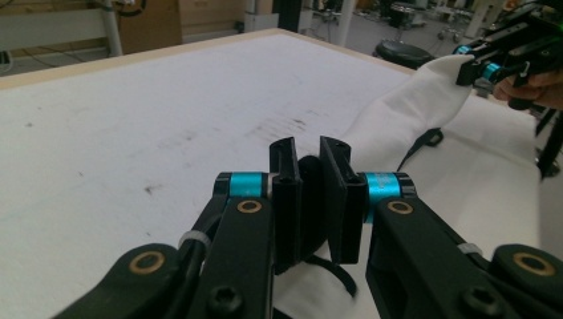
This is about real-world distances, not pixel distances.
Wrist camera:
point column 291, row 239 / point column 239, row 242 distance: 2.9 cm
point column 380, row 241 / point column 412, row 233 distance: 1.1 cm
point column 27, row 122 / point column 29, row 247 distance: 16.3 cm
farther from lens, point column 412, row 233 or point column 27, row 122: point column 27, row 122
point column 380, row 241 distance from lens: 7.3 cm
